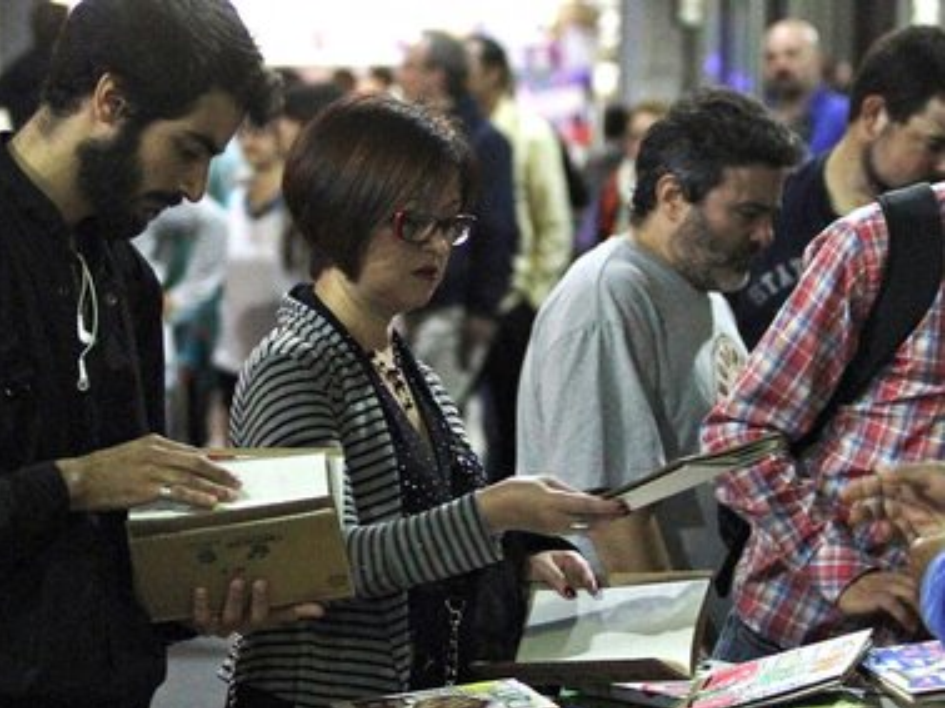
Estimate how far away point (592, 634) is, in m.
5.89
